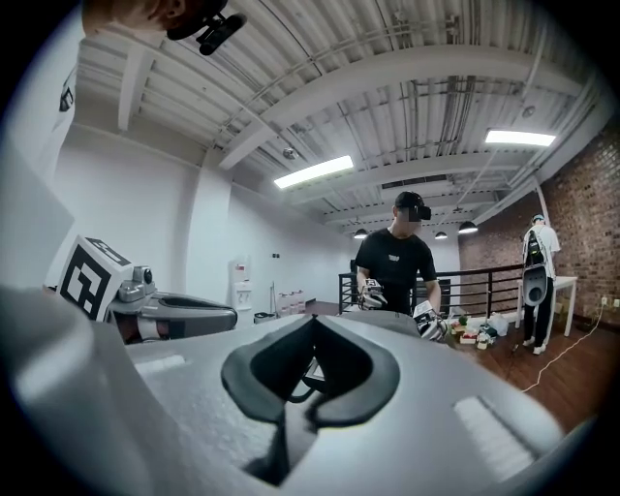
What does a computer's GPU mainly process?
Graphics
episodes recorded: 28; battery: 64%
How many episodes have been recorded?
28 episodes
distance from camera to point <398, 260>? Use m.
About 0.86 meters.
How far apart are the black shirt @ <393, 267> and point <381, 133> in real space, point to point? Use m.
About 2.02 meters.
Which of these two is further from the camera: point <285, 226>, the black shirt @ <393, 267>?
Point <285, 226>.
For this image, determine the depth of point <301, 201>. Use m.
About 3.40 meters.
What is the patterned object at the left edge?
It is a white cube with black square marker patterns on it.
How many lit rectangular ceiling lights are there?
Two
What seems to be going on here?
Operating robot grippers with headsets
